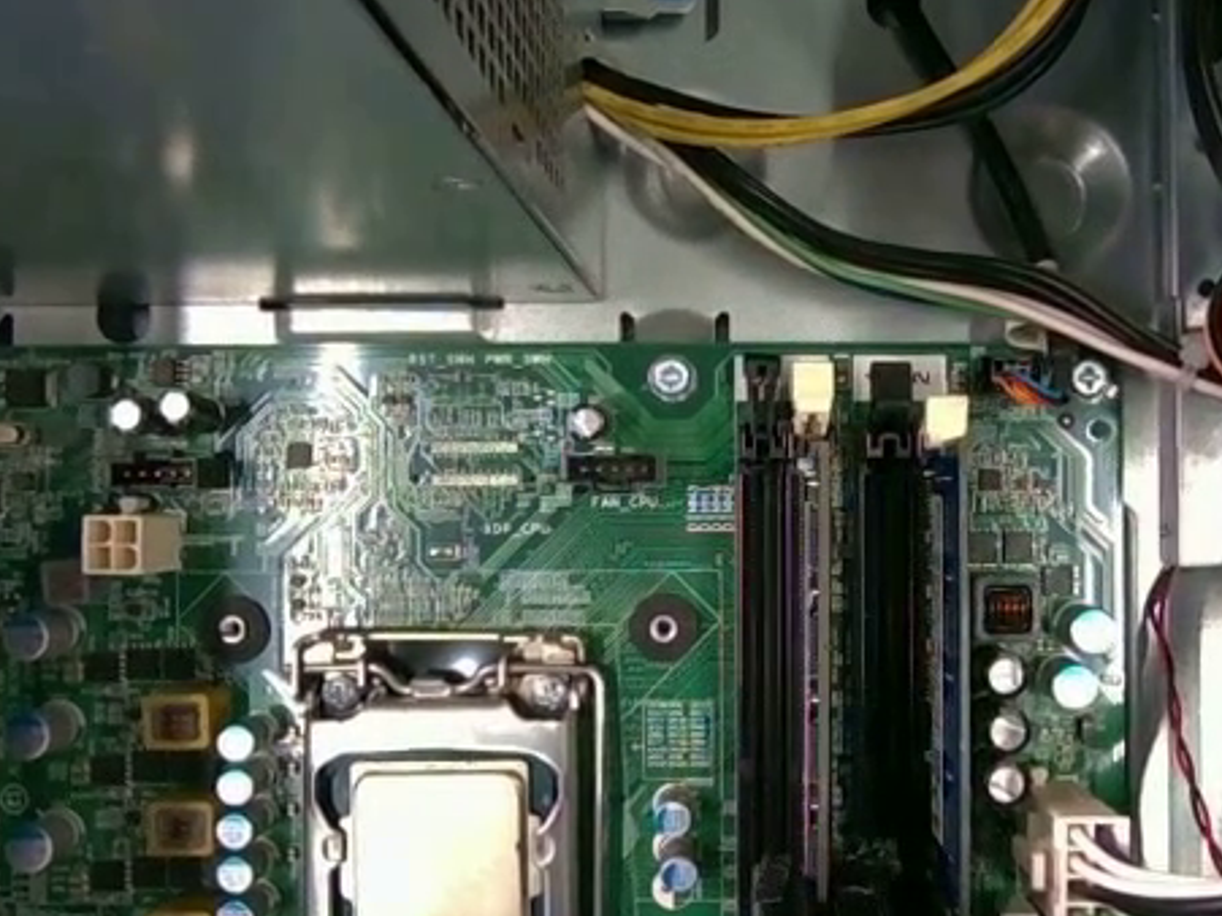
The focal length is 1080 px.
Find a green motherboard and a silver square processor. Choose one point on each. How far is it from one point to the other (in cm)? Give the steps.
Green motherboard: at (188, 575), depth: about 18.7 cm
Silver square processor: at (434, 873), depth: about 18.1 cm
Difference across the image: about 6.7 cm
Depth difference = 18.7 - 18.1 = 0.6 cm
Straight-line distance = sqrt(difference across the image^2 + depth difference^2) = sqrt(6.7^2 + 0.6^2) = 6.7 cm
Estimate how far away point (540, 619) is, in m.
0.187
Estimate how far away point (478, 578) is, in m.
0.187
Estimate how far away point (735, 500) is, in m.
0.175
